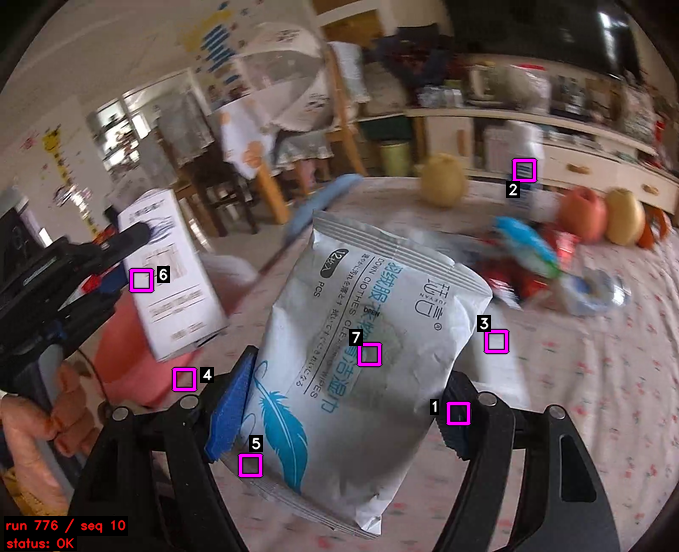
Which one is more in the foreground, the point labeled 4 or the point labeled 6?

point labeled 6

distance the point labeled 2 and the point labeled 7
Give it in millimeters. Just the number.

315

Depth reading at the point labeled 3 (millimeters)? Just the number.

181

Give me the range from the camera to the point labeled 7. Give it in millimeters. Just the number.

93

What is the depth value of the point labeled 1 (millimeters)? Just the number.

71

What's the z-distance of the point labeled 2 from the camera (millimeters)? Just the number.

247

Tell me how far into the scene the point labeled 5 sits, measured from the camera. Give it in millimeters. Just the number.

85

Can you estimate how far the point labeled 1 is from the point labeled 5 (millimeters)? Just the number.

85

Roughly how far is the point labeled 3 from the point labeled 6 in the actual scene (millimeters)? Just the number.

268

